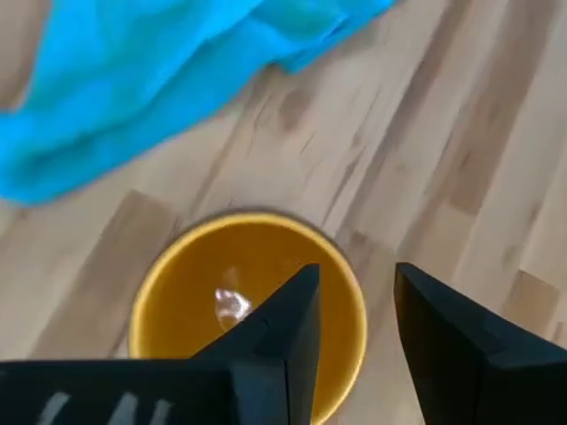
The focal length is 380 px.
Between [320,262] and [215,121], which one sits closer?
[320,262]

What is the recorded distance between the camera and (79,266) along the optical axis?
0.831ft

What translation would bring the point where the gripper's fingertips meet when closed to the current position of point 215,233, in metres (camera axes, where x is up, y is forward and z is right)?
(0.011, 0.044, -0.049)

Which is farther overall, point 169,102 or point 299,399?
point 169,102

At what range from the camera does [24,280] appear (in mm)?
251

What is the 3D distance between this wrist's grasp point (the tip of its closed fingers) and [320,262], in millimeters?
48

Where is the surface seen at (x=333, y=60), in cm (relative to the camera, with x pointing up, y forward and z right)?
(11.3, 28.2, 3.8)

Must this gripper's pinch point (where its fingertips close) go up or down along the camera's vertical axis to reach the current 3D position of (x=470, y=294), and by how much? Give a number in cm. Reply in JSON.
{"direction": "down", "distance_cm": 4.1}

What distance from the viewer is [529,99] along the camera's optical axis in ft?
0.94

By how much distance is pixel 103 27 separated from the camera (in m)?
0.27

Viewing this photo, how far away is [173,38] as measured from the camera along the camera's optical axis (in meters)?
0.25

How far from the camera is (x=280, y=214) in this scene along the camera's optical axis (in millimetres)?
264

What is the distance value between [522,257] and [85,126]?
315mm

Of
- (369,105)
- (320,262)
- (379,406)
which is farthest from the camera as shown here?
(369,105)

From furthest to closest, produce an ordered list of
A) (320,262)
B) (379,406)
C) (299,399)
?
(379,406)
(320,262)
(299,399)

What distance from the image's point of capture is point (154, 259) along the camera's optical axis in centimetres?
25.6

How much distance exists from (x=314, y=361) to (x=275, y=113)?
0.705 ft

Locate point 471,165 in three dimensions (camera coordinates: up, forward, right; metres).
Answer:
(0.035, 0.276, 0.143)

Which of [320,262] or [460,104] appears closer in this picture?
[320,262]

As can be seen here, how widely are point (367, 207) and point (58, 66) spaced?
0.22 m

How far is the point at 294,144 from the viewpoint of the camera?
0.890ft

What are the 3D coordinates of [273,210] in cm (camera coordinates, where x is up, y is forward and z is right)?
(0.1, 26.4, -0.6)

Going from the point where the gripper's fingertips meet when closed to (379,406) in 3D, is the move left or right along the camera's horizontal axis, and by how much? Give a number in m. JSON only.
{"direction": "right", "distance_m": 0.042}

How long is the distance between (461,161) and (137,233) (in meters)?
0.23

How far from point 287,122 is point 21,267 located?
191 millimetres

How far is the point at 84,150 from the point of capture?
25.6 centimetres

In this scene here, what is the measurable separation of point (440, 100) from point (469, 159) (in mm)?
51
